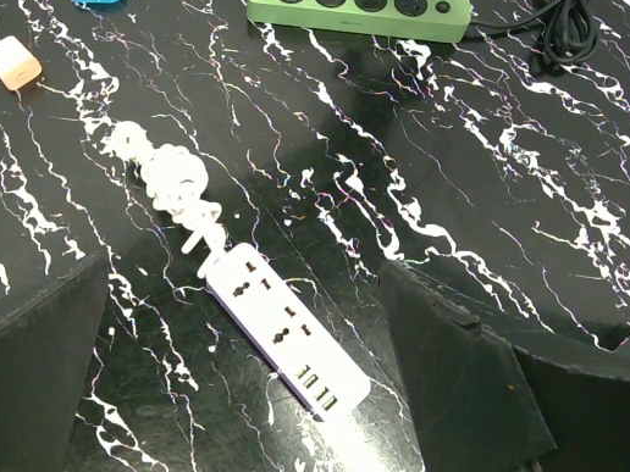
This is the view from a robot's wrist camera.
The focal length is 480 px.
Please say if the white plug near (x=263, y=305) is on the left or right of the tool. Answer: Right
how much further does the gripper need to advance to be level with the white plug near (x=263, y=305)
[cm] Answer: ~11.3 centimeters
